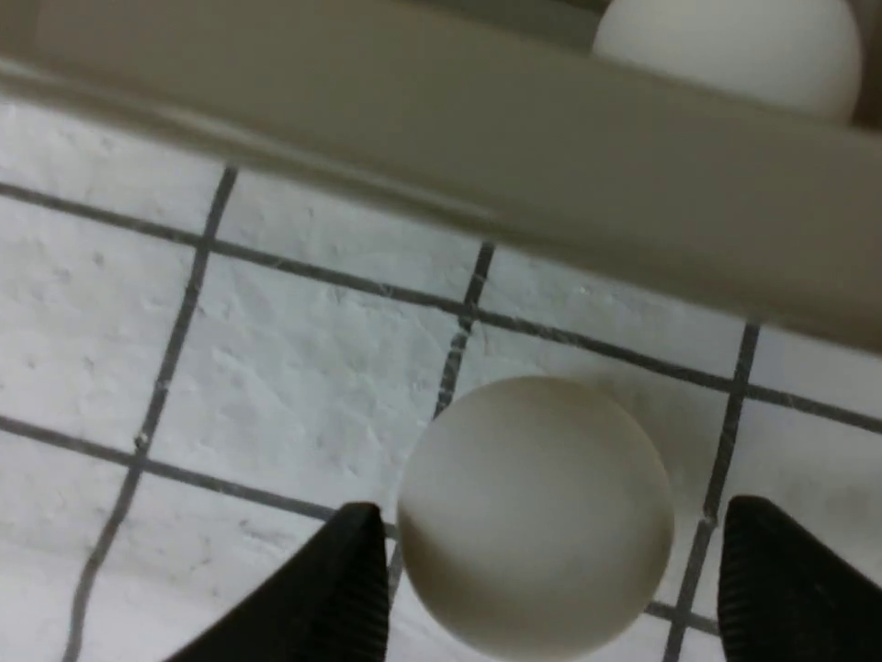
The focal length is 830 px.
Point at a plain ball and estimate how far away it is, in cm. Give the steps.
Pixel: (536, 504)
Edges: (398, 518), (672, 518)
Span in the image = 672 − 398 = 274 px
Real span ≈ 3.8 cm
Depth = focal length × real span ÷ span in the image = 830 × 3.8 ÷ 274 = 11.5 cm
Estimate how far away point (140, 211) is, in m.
0.15
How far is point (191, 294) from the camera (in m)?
0.15
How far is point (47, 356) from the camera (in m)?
0.15
